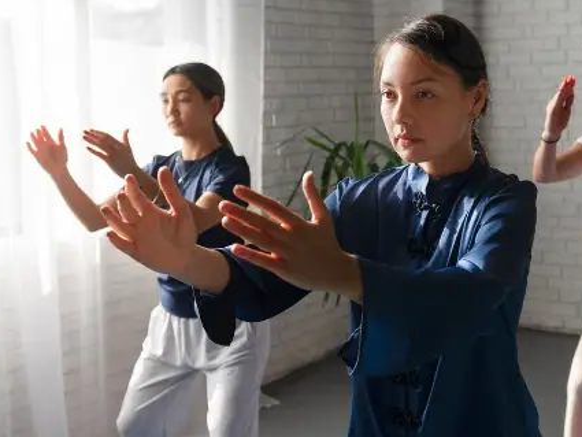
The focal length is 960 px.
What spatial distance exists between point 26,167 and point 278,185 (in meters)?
1.86

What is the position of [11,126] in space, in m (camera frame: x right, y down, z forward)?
(-0.99, -0.33, 3.48)

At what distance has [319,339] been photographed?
5606 millimetres

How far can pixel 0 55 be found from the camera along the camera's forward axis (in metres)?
3.44

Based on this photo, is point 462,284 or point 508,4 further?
point 508,4

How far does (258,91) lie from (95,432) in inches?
71.0

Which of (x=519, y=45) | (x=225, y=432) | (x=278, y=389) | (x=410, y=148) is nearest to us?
(x=410, y=148)

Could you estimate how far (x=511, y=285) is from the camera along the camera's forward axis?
1522 millimetres

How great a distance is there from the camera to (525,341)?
5.82 metres

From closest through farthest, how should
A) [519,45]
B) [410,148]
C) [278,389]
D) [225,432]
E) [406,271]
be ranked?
[406,271], [410,148], [225,432], [278,389], [519,45]

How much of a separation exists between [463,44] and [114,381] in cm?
281

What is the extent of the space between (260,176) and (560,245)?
2.15m

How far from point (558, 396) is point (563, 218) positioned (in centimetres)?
153

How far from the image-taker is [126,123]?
13.4 ft

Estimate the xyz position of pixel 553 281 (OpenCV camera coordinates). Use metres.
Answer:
(1.67, 0.40, 6.03)

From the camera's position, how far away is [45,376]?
3598 mm

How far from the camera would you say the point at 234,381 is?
3098mm

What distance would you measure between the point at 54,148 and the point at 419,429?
5.62 ft

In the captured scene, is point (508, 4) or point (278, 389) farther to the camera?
point (508, 4)

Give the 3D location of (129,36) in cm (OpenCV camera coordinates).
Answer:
(-68, -76, 408)

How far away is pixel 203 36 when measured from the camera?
4460 millimetres

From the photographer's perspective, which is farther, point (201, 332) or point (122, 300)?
point (122, 300)

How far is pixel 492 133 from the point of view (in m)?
6.11
